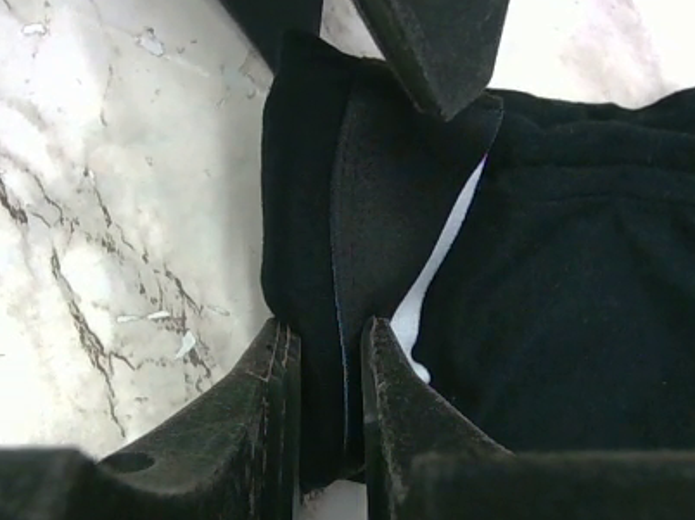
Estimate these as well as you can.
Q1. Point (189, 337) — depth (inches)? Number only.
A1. 6.4

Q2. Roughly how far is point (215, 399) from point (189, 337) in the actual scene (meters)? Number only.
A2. 0.068

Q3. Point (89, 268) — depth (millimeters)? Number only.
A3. 165

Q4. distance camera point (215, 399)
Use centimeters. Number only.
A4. 9.8

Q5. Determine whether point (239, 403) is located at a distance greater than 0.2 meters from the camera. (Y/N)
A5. N

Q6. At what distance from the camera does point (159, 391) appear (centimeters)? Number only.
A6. 15.9

